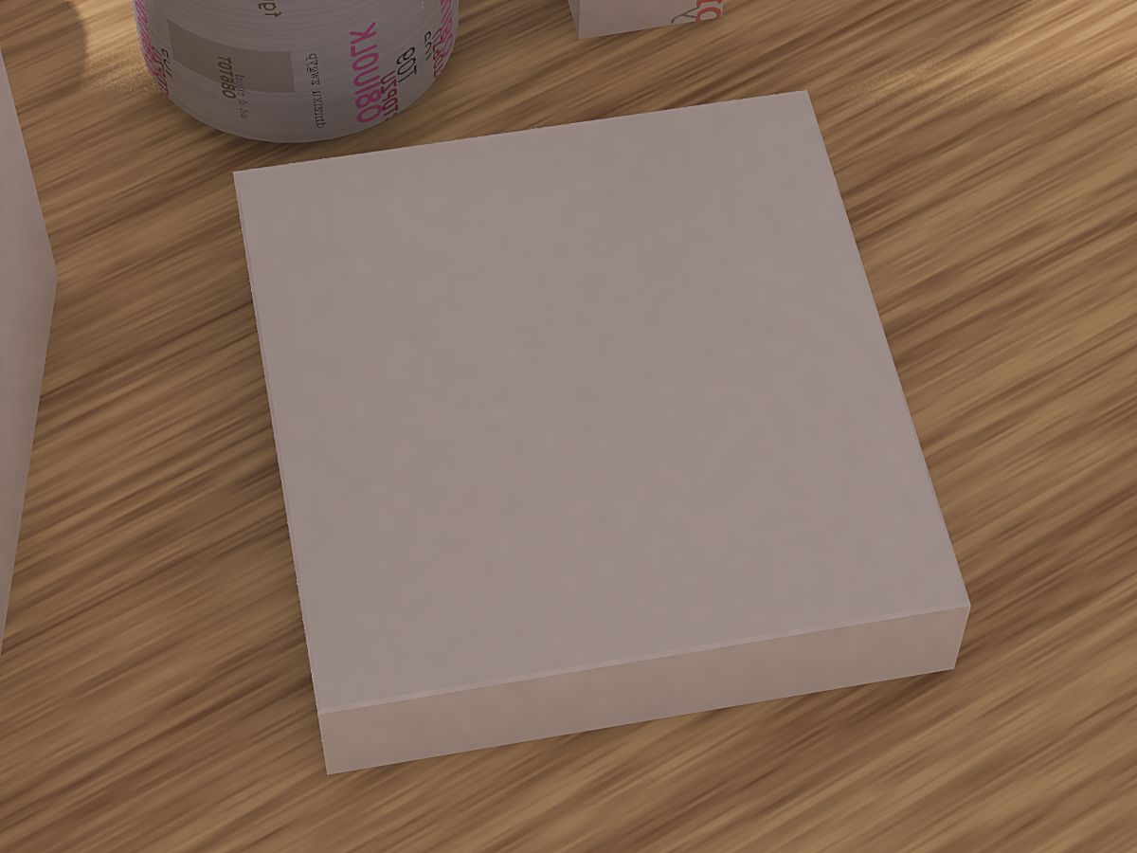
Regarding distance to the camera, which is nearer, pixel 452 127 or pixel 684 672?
pixel 684 672

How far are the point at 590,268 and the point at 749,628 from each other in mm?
94

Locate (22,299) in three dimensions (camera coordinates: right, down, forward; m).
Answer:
(-0.117, -0.027, 0.567)

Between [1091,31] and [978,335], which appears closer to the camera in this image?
[978,335]

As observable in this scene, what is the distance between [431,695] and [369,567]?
3.1cm

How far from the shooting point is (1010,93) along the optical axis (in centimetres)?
63.9

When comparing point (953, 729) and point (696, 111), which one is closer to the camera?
point (953, 729)

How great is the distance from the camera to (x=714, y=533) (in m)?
0.54

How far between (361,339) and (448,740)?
3.51 inches

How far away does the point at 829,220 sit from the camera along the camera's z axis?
581mm

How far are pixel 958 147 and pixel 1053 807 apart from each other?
0.566 feet

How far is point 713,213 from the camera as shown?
1.909ft

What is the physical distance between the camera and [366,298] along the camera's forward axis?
0.57 m

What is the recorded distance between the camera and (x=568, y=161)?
0.59 meters

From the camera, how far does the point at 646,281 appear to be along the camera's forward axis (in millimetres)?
571

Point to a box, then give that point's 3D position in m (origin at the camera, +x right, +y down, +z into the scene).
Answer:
[587,431], at (0.004, 0.001, 0.550)

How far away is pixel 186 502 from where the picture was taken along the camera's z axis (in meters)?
0.57

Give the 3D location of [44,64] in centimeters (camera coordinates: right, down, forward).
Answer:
(-12.7, -8.8, 64.1)
